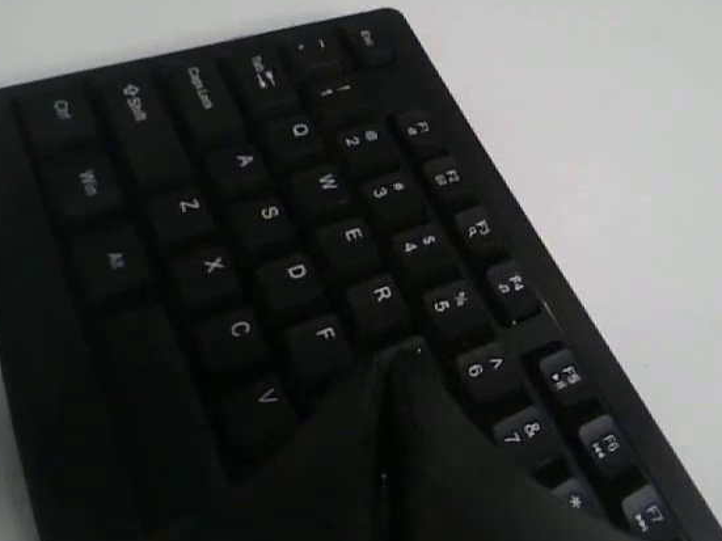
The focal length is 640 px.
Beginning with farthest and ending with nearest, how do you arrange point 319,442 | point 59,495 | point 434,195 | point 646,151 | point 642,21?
point 642,21
point 646,151
point 434,195
point 59,495
point 319,442

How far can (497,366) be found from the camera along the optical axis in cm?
17.1

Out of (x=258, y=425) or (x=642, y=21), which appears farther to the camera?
(x=642, y=21)

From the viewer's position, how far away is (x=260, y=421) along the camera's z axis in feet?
0.506

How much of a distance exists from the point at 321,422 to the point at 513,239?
0.118m

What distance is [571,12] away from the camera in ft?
0.885

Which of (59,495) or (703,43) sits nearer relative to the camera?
(59,495)

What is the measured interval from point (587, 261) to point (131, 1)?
6.98 inches

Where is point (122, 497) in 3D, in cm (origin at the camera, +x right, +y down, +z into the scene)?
(-5.2, 5.0, 14.6)

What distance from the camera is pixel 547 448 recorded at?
6.43 inches

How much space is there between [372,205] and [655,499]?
106mm

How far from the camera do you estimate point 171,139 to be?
0.600 feet

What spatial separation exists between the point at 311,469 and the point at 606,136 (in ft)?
0.686

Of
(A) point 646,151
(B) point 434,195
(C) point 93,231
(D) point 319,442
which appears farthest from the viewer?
(A) point 646,151

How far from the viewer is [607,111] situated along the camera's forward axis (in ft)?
0.819

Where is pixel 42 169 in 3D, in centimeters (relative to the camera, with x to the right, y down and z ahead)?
(-8.4, -2.7, 17.4)

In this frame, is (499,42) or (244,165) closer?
(244,165)

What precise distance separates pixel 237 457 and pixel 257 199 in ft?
0.225

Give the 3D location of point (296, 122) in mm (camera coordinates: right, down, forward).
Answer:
(-19, -44, 192)

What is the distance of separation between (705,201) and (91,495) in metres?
0.225

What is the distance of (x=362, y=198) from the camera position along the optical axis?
7.32 inches

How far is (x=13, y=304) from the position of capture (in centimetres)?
16.1

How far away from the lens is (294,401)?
0.159 m
